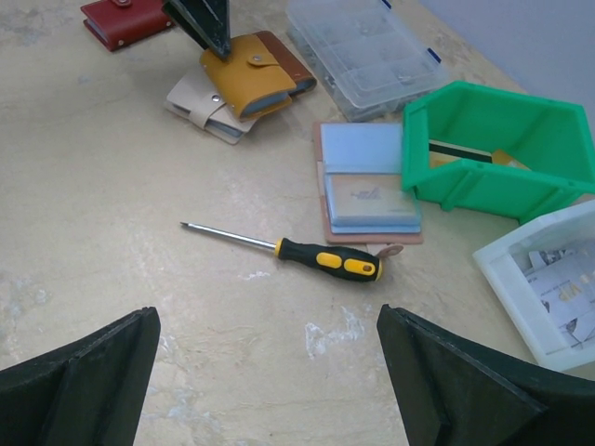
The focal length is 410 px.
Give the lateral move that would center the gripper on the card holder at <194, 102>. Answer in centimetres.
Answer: left: 8.9
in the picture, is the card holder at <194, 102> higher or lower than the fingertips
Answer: higher
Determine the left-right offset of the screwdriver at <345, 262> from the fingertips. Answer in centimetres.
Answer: right: 6.7
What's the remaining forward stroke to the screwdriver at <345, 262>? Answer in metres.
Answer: 0.152
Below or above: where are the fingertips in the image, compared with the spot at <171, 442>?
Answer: above
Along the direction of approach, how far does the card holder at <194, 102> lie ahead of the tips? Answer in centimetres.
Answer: 33.9
